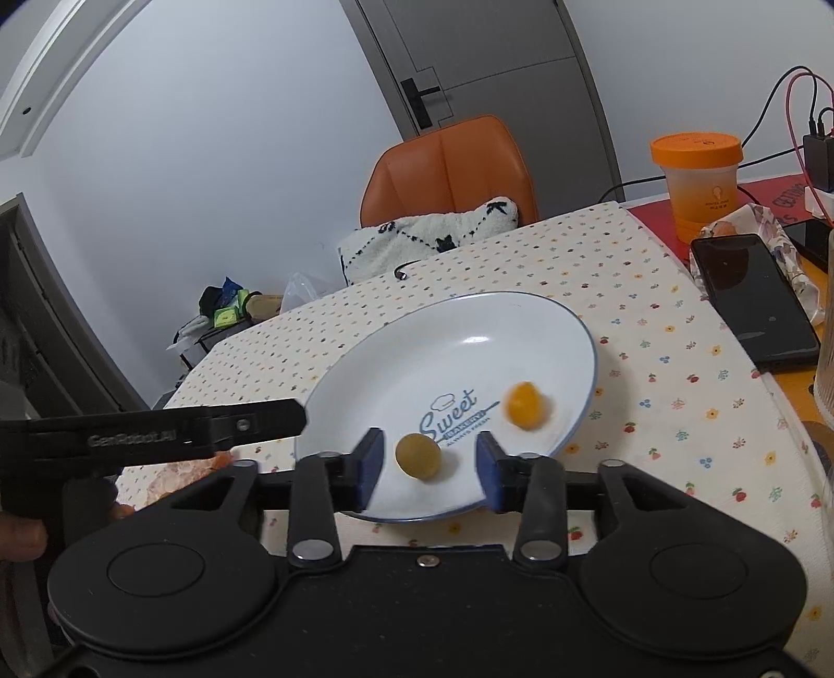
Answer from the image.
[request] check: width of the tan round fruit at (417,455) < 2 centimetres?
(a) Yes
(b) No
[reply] (b)
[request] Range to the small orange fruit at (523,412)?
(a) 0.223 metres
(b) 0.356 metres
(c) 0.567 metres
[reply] (a)
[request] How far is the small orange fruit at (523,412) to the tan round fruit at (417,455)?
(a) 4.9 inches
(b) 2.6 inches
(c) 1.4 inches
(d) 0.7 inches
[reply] (b)
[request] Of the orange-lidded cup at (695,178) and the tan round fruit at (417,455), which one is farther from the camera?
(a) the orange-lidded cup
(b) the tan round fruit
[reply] (a)
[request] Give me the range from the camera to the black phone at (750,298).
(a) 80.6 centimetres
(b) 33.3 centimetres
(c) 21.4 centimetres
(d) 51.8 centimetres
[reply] (c)
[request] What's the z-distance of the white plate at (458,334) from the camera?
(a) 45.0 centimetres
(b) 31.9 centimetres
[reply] (b)
